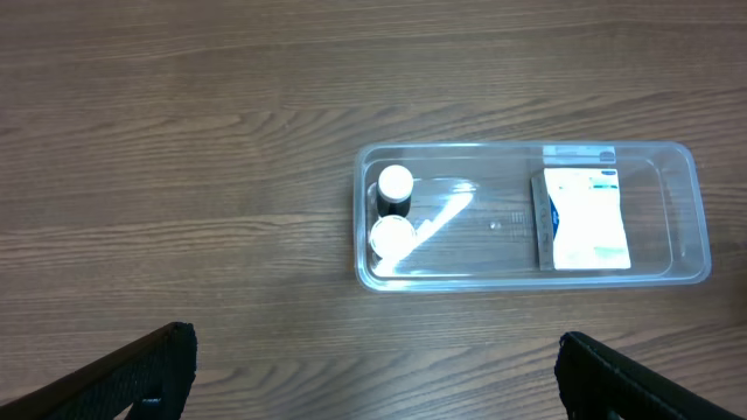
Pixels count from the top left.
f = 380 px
<question>Sideways adjustment for the bottle at (395, 184)? I need it in inches.</question>
<answer>Right: 0.7 inches.</answer>
<question>How far across, left or right, is the container at (470, 216) from the jaws? I need it in inches.</question>
<answer>Right: 4.3 inches.</answer>
<question>With 4 inches more along my pointing direction, would I still be short of the bottle at (395, 184)? (yes/no)</question>
<answer>Yes.</answer>
<question>How far forward is the container at (470, 216), measured from the fingertips along where the gripper points? I need it in inches.</question>
<answer>12.5 inches.</answer>
